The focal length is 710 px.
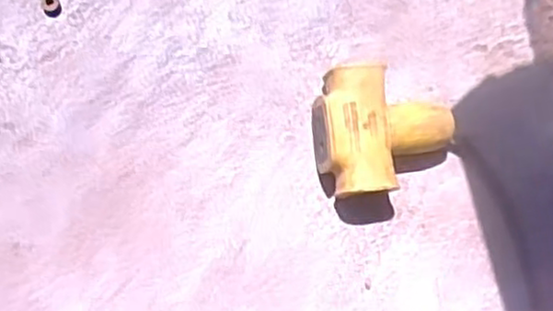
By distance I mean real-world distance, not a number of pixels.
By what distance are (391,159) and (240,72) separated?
120 mm

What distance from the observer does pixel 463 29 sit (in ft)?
1.72

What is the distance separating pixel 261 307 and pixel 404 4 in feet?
0.77

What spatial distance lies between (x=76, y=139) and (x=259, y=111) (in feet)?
0.41

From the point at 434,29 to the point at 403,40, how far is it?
0.03 m

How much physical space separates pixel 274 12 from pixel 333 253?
17.2 centimetres

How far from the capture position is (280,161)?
0.49 meters

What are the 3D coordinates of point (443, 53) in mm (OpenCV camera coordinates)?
(118, -71, 518)

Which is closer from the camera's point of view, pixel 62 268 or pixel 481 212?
pixel 62 268

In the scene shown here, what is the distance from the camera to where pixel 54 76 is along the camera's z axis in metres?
0.48

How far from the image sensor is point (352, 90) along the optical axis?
46.4 cm

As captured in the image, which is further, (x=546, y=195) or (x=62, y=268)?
(x=546, y=195)

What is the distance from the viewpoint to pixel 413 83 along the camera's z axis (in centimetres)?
50.9

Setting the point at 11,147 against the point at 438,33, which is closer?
the point at 11,147

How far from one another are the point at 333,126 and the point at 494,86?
13.5 cm

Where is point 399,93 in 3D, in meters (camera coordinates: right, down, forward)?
(0.085, -0.042, 0.506)

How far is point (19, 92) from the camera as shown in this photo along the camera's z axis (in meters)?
0.48

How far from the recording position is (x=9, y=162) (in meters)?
0.47

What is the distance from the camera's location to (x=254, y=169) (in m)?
0.49

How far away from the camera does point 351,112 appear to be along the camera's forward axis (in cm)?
46.2

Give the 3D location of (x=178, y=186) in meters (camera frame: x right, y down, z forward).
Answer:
(-0.067, 0.021, 0.475)
